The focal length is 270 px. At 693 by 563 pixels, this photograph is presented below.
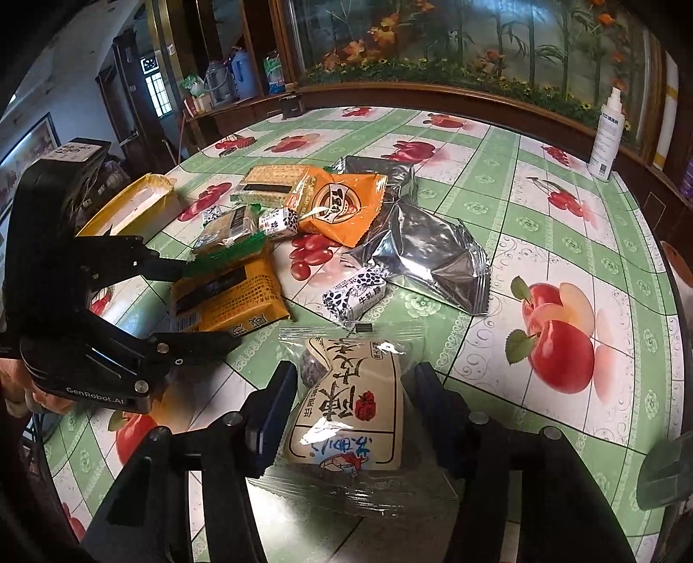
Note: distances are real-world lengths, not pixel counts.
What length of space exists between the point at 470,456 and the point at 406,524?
2.41 inches

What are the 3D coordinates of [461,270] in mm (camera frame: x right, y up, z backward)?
(66, 17, -154)

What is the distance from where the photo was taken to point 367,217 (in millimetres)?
189

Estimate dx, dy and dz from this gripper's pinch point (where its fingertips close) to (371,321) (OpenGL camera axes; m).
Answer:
(0.010, 0.023, -0.029)

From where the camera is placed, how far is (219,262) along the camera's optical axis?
0.532 feet

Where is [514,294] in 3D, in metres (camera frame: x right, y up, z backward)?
(0.108, 0.003, -0.155)

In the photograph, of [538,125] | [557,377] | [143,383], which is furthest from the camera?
[538,125]

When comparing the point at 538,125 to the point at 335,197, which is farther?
the point at 538,125

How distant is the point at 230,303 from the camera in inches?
6.01

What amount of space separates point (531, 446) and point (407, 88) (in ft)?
4.143

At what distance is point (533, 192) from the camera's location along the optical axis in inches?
9.09

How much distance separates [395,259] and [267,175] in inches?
7.06

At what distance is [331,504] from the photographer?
9.7 centimetres

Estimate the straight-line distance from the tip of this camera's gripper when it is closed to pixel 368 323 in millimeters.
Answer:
36

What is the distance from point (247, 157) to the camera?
1.229ft

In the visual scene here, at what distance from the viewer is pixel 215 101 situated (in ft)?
4.017

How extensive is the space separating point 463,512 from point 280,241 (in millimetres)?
214

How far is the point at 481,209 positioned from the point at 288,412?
0.743ft

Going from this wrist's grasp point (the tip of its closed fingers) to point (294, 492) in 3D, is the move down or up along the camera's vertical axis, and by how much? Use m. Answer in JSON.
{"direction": "down", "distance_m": 0.057}

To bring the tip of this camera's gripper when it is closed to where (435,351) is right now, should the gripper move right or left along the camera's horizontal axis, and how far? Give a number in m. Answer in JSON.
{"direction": "right", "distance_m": 0.044}

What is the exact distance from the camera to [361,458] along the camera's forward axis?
0.273ft

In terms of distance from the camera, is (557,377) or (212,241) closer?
(557,377)

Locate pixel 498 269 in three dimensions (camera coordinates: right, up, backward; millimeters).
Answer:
(103, 21, -170)

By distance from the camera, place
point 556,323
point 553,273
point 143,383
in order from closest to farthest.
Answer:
point 143,383 → point 556,323 → point 553,273

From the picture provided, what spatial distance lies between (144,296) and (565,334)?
0.345 metres

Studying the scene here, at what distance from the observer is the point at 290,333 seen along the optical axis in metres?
0.158

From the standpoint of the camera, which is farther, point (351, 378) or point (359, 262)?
point (359, 262)
